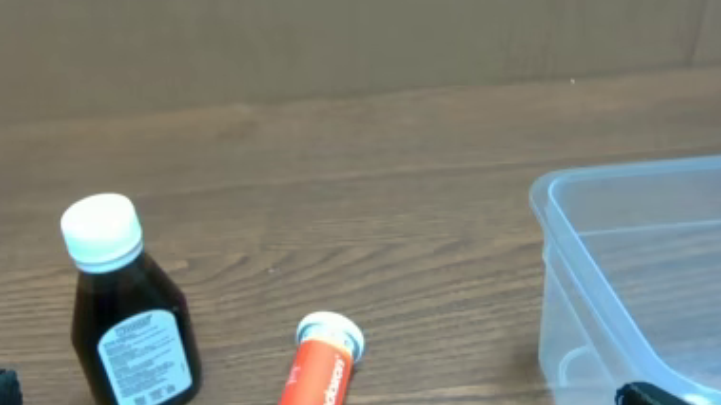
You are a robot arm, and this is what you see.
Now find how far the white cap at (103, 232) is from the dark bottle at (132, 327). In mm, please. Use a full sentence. Taking depth into account, the dark bottle at (132, 327) and the white cap at (103, 232) are 45 mm apart.
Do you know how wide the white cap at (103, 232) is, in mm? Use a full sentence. To fit around the white cap at (103, 232), the fingers should spread 29 mm.
